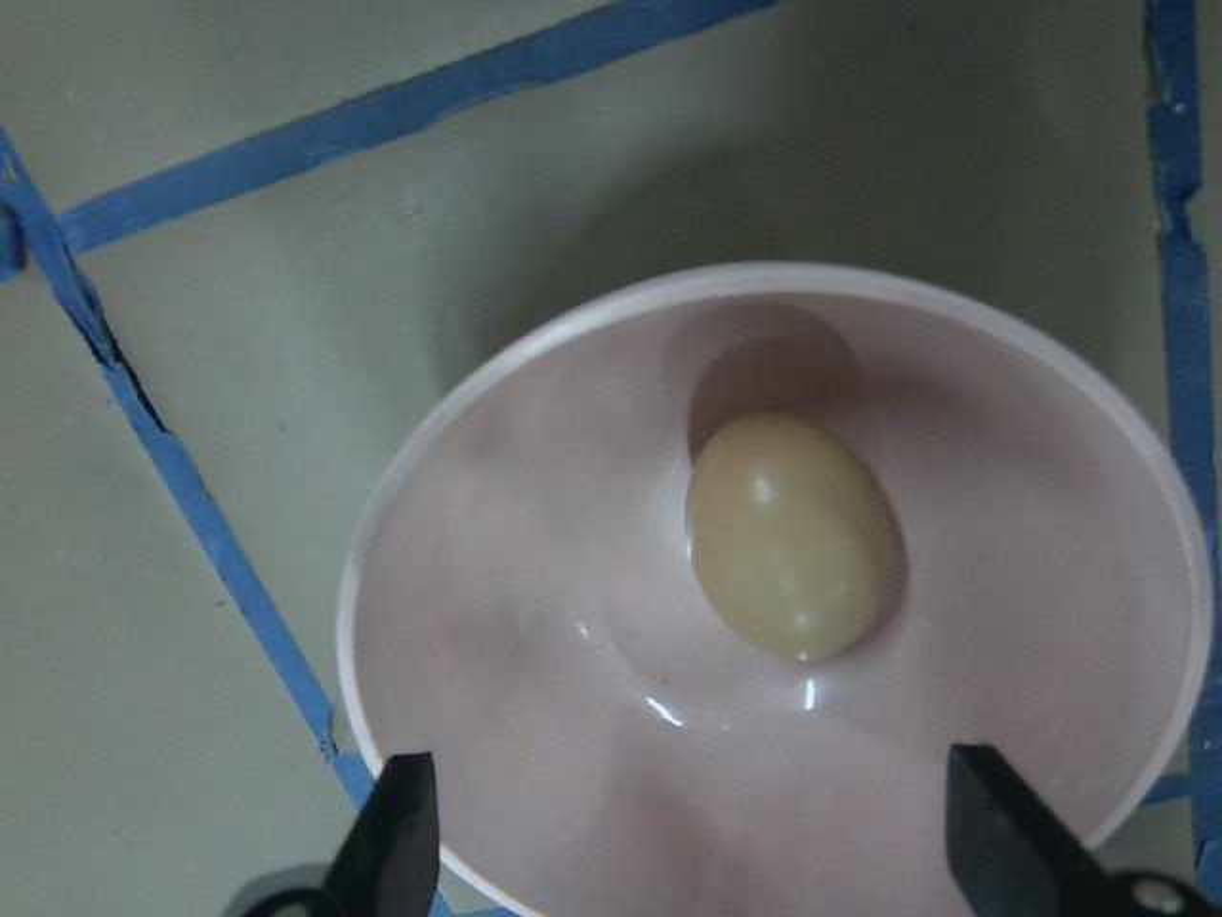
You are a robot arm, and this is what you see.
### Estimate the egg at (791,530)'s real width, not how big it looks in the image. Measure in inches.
1.7 inches.

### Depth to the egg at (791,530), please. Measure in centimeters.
18.2 centimeters.

